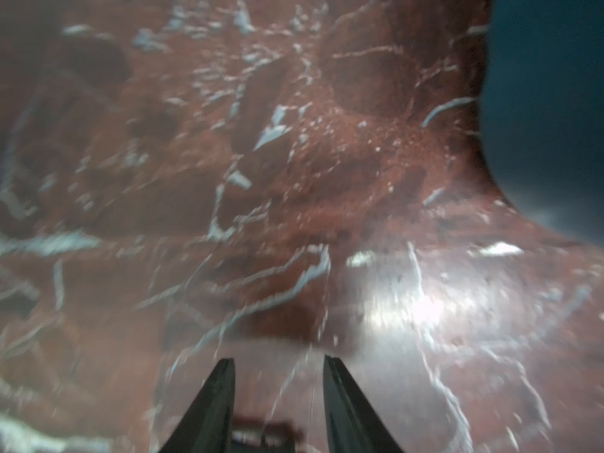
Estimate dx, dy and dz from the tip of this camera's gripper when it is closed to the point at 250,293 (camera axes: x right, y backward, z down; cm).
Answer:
(-1.3, -1.0, -2.4)

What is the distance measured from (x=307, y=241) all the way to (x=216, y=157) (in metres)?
0.047

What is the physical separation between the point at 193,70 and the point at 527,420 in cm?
18.7

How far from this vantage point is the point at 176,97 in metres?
0.090

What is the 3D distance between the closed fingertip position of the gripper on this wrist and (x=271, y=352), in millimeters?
16

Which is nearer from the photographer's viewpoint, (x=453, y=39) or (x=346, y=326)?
(x=453, y=39)

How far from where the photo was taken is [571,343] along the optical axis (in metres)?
0.108

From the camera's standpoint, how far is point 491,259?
0.102m

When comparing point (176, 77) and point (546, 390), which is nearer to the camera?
point (176, 77)

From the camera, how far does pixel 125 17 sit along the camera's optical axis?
3.35 inches

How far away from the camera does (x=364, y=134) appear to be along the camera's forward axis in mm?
93

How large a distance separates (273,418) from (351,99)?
0.131 metres

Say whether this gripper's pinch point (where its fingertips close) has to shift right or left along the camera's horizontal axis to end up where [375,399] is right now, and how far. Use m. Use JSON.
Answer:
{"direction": "right", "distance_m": 0.040}

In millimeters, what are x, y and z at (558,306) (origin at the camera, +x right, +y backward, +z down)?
(95, -105, 28)

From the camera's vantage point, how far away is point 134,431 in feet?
0.397

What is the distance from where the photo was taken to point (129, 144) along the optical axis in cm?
9.4

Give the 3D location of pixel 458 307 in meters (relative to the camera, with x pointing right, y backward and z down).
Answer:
(0.060, -0.106, 0.030)

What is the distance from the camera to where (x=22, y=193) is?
0.321 ft

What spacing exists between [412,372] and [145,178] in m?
0.133

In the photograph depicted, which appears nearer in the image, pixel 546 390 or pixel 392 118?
pixel 392 118

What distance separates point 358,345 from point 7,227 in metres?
0.162

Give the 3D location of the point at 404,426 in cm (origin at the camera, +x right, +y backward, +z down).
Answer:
(4.4, -11.7, 8.2)

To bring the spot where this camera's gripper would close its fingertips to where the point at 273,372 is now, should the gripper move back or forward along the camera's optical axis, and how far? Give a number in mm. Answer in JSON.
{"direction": "forward", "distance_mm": 18}

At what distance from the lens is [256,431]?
0.119 metres

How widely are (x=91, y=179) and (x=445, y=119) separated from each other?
13.6 centimetres
